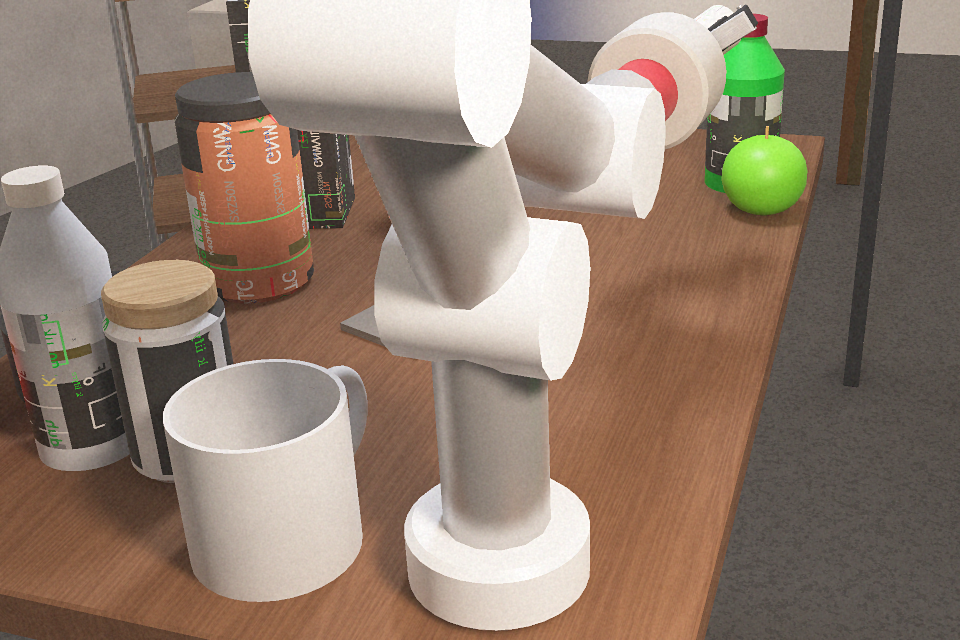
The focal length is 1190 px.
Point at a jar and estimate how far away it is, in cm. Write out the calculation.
Position in the image: (160, 347)
Opposite edges: (114, 382), (232, 357)
Span in the image = sqrt((232 - 114)**2 + (382 - 357)**2) = 121 px
Actual span ~ 6.4 cm
Depth = focal length * actual span / span in the image = 1190 * 6.4 / 121 = 62.9 cm
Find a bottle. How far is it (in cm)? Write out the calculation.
Position in the image: (58, 324)
Opposite edges: (43, 166), (74, 470)
Span in the image = sqrt((74 - 43)**2 + (470 - 166)**2) = 306 px
Actual span ~ 17.5 cm
Depth = focal length * actual span / span in the image = 1190 * 17.5 / 306 = 68.1 cm
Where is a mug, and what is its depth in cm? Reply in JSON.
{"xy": [274, 492], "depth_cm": 54.9}
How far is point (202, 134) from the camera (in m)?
0.81
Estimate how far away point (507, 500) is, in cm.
53.5
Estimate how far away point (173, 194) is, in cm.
209.2
